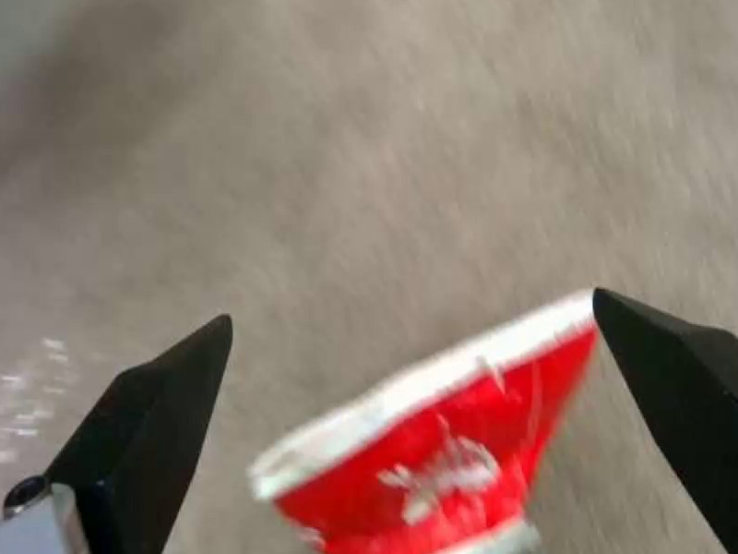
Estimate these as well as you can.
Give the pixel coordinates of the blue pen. not found
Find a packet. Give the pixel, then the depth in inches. [434, 462], 8.3 in
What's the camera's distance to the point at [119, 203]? 13.8 in
